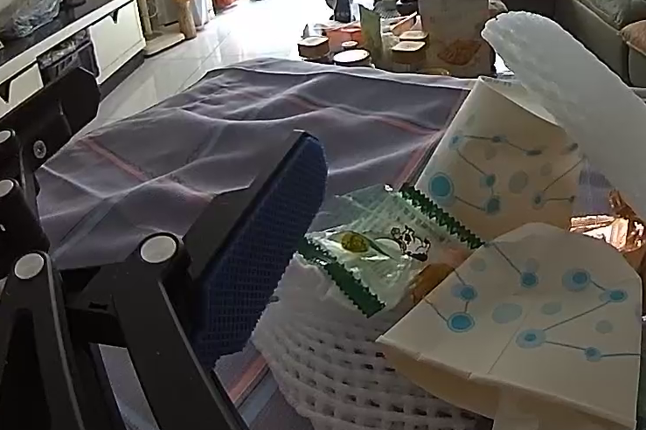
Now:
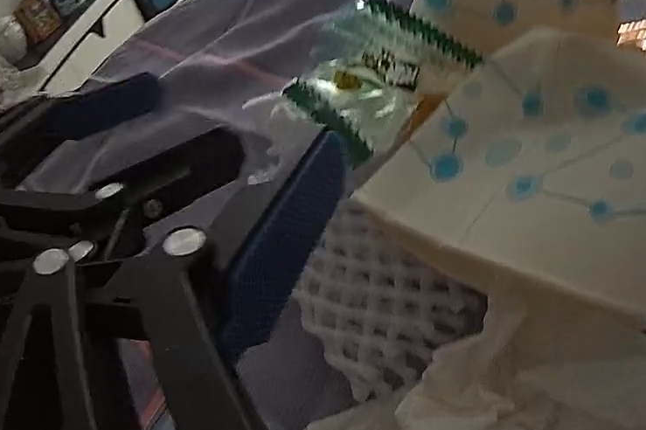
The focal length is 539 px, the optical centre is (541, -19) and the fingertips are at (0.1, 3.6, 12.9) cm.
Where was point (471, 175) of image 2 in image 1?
[482, 328]
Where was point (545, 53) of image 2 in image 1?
[541, 243]
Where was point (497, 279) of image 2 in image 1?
[507, 404]
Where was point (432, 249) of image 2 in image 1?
[460, 380]
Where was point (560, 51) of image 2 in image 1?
[553, 242]
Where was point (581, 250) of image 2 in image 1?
[582, 380]
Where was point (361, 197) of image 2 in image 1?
[389, 340]
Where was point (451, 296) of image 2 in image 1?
[454, 421]
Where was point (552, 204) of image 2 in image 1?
[555, 349]
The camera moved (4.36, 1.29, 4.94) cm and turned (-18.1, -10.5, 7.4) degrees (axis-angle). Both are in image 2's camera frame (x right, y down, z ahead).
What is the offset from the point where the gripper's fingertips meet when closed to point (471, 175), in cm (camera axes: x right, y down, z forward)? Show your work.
In image 1: (482, 328)
Lens distortion: large, but it has little effect on this depth
Corrected for the turn = (482, 328) rotated by (18.1, 10.5, -7.4) degrees = (612, 121)
Shift in x = 612 - 471 = 141 px
Pixels from centre = 612 - 541 = 71 px
Depth = (focal length * move right - pixels from centre * move ahead) / shift = (539 * 4.36 - 71 * 4.94) / 141 = (2350.04 - 350.74) / 141 = 1999.3 / 141 = 14.2 cm
Right of the camera ≈ -1.9 cm
Down from the camera ≈ 5.4 cm
Offset = (right, down, depth) - fingertips = (-1.9, 5.4, 14.2) - (0.1, 3.6, 12.9) = (-2.0, 1.8, 1.3) cm
Is that point where the fingertips would close? no
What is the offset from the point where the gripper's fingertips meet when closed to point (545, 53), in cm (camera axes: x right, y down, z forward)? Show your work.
In image 1: (541, 243)
Lens distortion: large, but it has little effect on this depth
Corrected for the turn = (541, 243) rotated by (18.1, 10.5, -7.4) degrees = (658, 50)
Shift in x = 658 - 545 = 113 px
Pixels from centre = 658 - 541 = 117 px
Depth = (focal length * move right - pixels from centre * move ahead) / shift = (539 * 4.36 - 117 * 4.94) / 113 = (2350.04 - 577.98) / 113 = 1772.06 / 113 = 15.7 cm
Right of the camera = (x - centre x) * depth / focal length = (545 - 541) * 15.7 / 539 = 0.1 cm
Down from the camera = (y - centre y) * depth / focal length = (53 - (-19)) * 15.7 / 539 = 2.1 cm
Offset = (right, down, depth) - fingertips = (0.1, 2.1, 15.7) - (0.1, 3.6, 12.9) = (0.0, -1.5, 2.8) cm
Is that point where the fingertips would close? no
